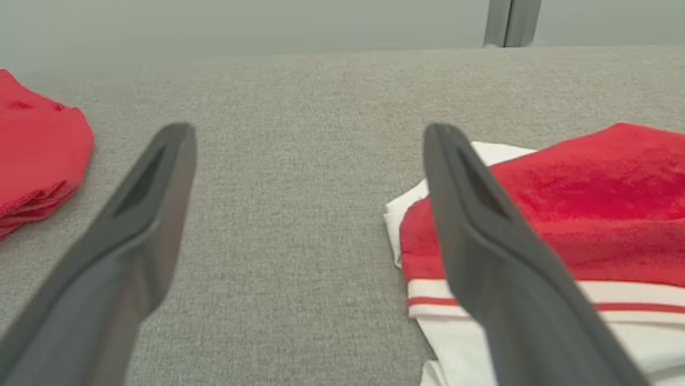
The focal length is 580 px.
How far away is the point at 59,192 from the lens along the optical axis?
306 mm

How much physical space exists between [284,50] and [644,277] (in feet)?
2.07

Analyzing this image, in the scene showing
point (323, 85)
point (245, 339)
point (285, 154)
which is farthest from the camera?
point (323, 85)

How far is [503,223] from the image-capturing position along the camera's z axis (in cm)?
8.5

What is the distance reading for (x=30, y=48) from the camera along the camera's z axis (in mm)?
753

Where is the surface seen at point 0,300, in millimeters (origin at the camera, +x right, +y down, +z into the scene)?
(-164, 53, 270)

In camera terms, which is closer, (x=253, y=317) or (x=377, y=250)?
(x=253, y=317)

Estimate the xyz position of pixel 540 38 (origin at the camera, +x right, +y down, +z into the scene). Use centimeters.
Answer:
(28.4, -22.3, 83.3)

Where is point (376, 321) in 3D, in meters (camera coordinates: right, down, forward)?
(0.014, 0.057, 0.269)

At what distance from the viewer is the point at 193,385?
243 millimetres

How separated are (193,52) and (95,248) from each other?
758mm

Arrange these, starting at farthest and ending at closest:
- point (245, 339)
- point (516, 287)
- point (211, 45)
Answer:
point (211, 45)
point (245, 339)
point (516, 287)

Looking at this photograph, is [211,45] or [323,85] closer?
[323,85]

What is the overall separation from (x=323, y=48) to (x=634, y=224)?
23.87 inches

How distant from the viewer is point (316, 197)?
330 millimetres

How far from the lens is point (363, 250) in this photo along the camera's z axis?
30.1cm

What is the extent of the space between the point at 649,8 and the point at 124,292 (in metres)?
0.92

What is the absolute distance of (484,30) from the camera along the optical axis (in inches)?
32.28

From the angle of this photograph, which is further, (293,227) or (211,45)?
(211,45)

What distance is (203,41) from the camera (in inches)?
30.61

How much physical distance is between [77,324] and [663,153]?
270 mm

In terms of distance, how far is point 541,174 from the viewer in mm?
274

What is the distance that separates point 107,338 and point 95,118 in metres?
0.37
